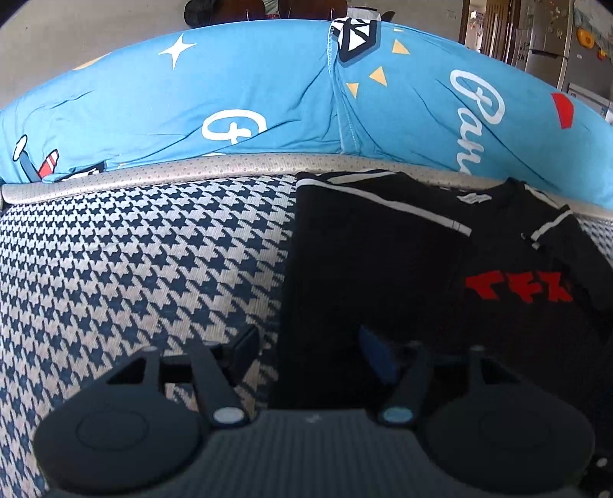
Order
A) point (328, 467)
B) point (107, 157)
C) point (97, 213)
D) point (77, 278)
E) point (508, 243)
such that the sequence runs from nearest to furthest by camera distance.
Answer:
point (328, 467), point (77, 278), point (508, 243), point (97, 213), point (107, 157)

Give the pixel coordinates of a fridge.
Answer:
(556,46)

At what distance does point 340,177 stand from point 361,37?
173 mm

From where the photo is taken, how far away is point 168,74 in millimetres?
251

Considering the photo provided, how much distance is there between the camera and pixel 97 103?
0.255m

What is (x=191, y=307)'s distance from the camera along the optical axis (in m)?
0.179

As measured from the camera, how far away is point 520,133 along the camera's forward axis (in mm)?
276

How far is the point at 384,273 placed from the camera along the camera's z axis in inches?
7.37

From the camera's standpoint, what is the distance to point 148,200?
259 millimetres

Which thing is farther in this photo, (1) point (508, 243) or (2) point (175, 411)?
(1) point (508, 243)

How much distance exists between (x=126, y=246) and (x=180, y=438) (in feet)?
0.722

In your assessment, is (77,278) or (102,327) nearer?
(102,327)

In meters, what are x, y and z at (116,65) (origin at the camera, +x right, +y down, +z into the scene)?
(-0.255, -0.258, 0.235)

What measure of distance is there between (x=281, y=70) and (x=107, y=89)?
0.236m

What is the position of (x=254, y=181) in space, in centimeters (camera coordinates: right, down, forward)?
(-5.9, -8.4, 28.0)

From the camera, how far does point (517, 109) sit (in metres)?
0.262

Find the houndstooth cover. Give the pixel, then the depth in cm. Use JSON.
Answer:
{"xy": [134, 268], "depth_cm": 19.8}

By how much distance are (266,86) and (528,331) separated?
33.6 cm

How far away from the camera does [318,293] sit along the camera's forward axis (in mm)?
174
